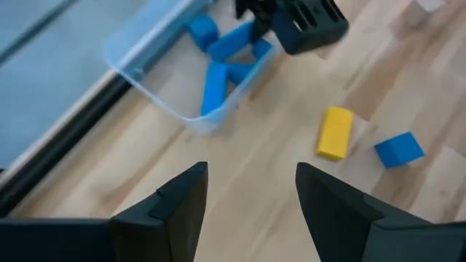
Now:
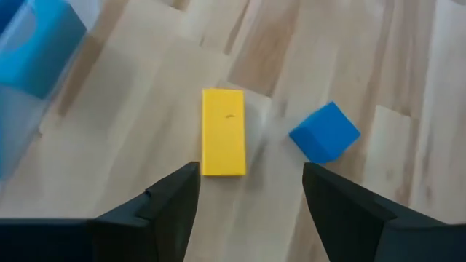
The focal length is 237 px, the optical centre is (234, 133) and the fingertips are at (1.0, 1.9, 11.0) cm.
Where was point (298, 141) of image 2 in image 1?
[379, 151]
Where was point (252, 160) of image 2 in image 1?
[348, 154]
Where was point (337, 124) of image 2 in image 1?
[409, 145]
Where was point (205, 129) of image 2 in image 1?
[326, 127]
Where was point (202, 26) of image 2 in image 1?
[334, 70]
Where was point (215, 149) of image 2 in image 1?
[330, 139]
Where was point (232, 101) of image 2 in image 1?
[345, 116]
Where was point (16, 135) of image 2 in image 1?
[228, 104]
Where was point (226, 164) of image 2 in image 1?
[334, 149]
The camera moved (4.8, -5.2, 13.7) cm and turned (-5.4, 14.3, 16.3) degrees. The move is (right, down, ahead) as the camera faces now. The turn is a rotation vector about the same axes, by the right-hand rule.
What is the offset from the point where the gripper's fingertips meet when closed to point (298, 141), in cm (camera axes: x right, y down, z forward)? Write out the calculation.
Same point in image 1: (379, 151)
Lens distortion: small
Without the rotation = (379, 151) rotated by (5.4, -14.3, -16.3) degrees = (305, 99)
Parallax in y = 99 - 141 = -42 px
Pixels from centre = 99 - 133 = -34 px
Depth = (focal length * move down - pixels from centre * move ahead) / parallax = (237 * (-5.2) - (-34) * 13.7) / (-42) = (-1232.4 - (-465.8)) / (-42) = -766.6 / (-42) = 18.3 cm
Right of the camera = (x - centre x) * depth / focal length = (298 - 234) * 18.3 / 237 = 4.9 cm
Down from the camera = (y - centre y) * depth / focal length = (141 - 133) * 18.3 / 237 = 0.6 cm
From the fingertips = (right, down, depth) - fingertips = (4.9, 0.6, 18.3) - (1.0, 1.9, 11.0) = (3.9, -1.3, 7.3) cm
Between the fingers? no
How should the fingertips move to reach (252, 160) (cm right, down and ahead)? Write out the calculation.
Same point in image 1: (348, 154)
Lens distortion: small
Without the rotation = (348, 154) rotated by (5.4, -14.3, -16.3) degrees = (281, 109)
Parallax in y = 109 - 160 = -51 px
Pixels from centre = 109 - 133 = -24 px
Depth = (focal length * move down - pixels from centre * move ahead) / parallax = (237 * (-5.2) - (-24) * 13.7) / (-51) = (-1232.4 - (-328.8)) / (-51) = -903.6 / (-51) = 17.7 cm
Right of the camera = (x - centre x) * depth / focal length = (252 - 234) * 17.7 / 237 = 1.3 cm
Down from the camera = (y - centre y) * depth / focal length = (160 - 133) * 17.7 / 237 = 2.0 cm
From the fingertips = (right, down, depth) - fingertips = (1.3, 2.0, 17.7) - (1.0, 1.9, 11.0) = (0.3, 0.1, 6.7) cm
Between the fingers? no
